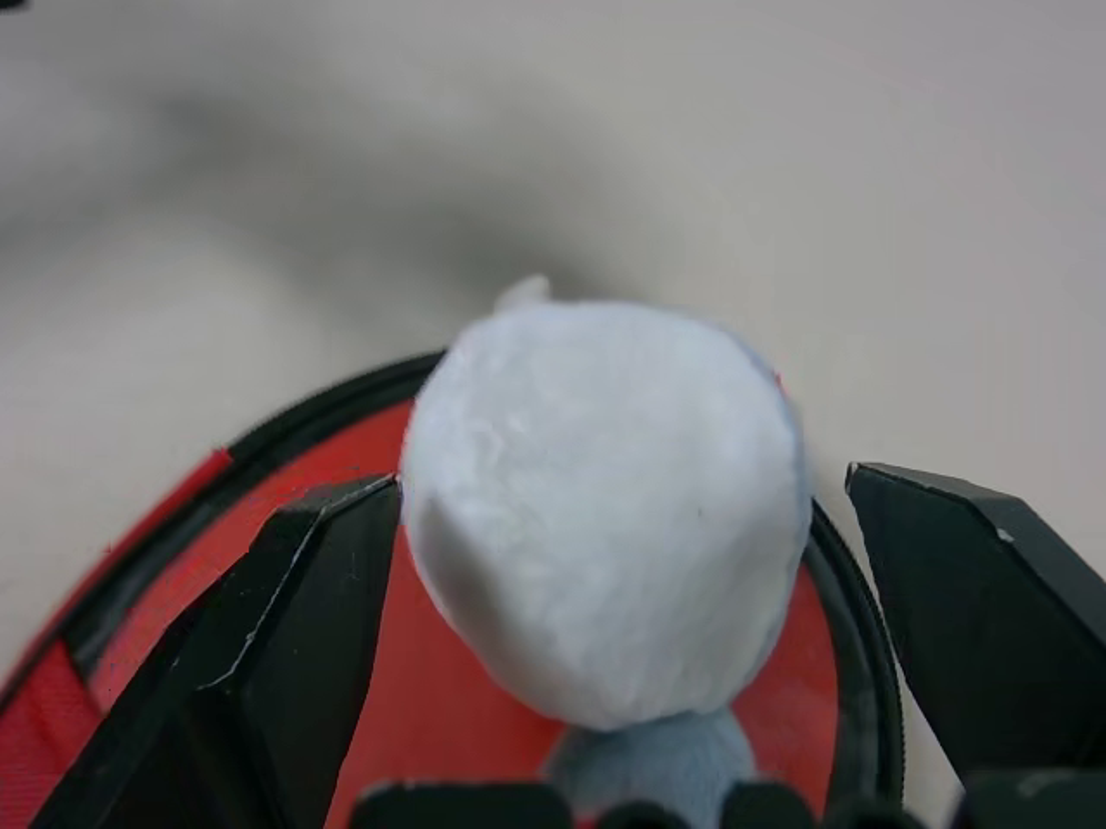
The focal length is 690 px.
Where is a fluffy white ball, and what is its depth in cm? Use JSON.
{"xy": [605, 474], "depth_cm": 9.6}
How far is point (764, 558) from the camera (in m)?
0.101
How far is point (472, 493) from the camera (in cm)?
9.7
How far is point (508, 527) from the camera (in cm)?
9.5
